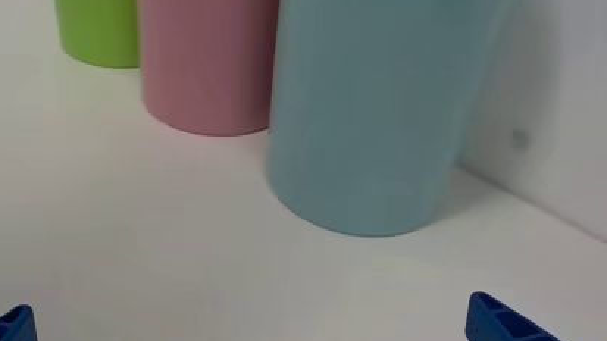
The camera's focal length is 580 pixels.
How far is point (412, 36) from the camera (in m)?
0.343
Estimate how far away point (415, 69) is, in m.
0.357
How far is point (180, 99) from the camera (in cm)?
51.8
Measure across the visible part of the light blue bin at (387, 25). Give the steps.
Actual size ≈ 14.0 cm
Edge pixels: (276, 52), (484, 66)
Size in pixels = √((484 - 276)² + (66 - 52)²) = 208 px
